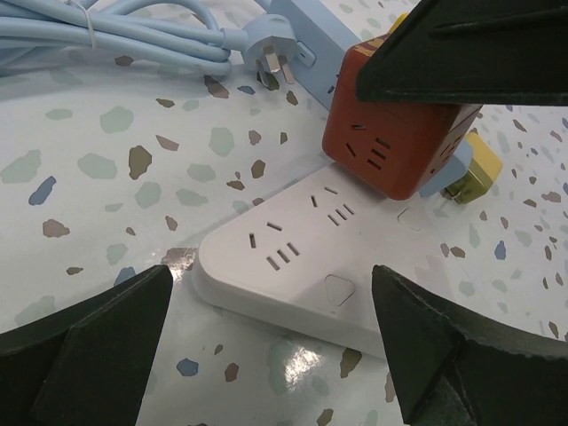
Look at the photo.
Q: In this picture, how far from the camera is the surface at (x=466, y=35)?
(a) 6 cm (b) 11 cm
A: b
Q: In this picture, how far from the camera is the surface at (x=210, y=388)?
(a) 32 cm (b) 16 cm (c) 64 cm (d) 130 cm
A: b
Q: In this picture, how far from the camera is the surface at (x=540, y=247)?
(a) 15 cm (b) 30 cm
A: b
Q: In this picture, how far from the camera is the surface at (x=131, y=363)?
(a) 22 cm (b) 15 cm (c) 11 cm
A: c
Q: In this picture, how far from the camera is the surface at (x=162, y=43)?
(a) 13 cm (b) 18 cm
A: b
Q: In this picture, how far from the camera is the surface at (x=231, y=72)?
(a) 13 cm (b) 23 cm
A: b
